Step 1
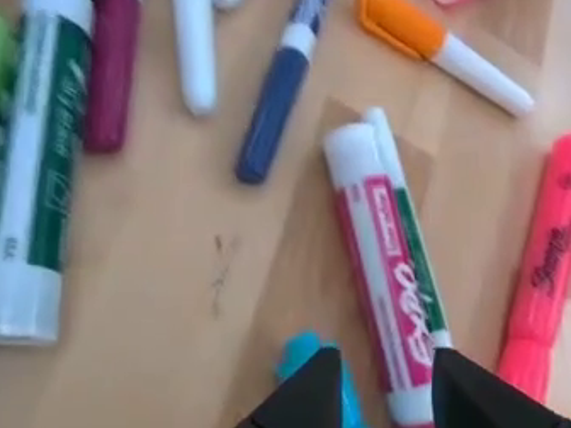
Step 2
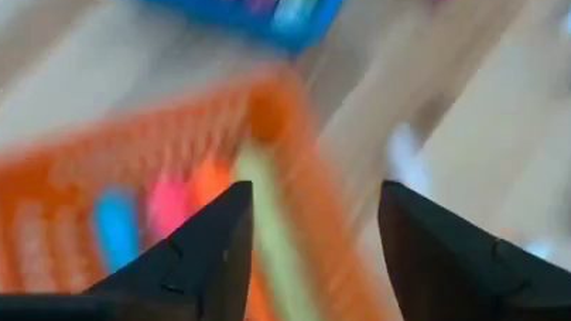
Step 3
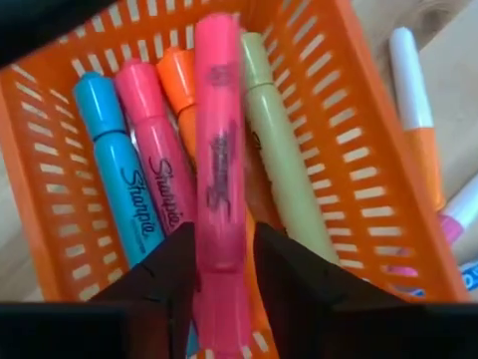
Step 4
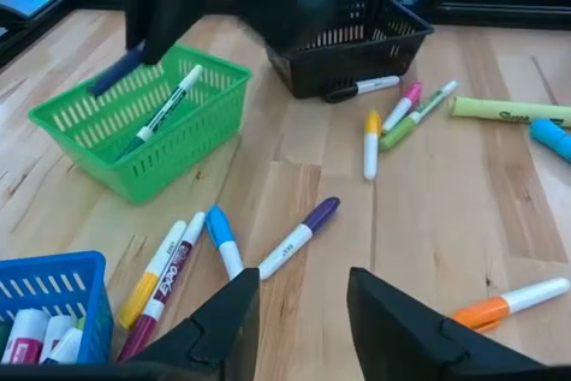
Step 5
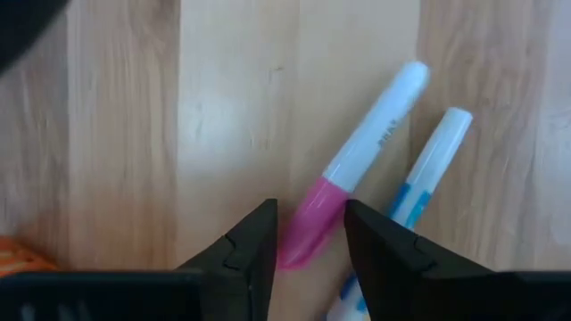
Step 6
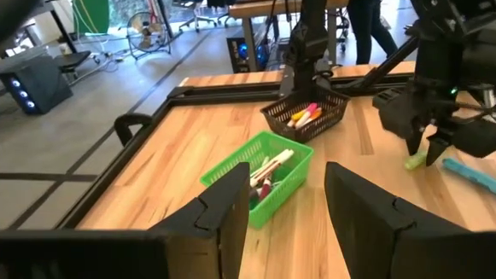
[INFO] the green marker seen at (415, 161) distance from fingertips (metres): 0.41
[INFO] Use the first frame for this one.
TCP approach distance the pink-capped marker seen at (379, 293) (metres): 0.06
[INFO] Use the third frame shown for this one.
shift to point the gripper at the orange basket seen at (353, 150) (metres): right by 0.05, up by 0.03
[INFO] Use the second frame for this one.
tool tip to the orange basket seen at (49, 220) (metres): 0.12
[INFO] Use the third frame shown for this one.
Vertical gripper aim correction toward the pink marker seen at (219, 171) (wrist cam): up
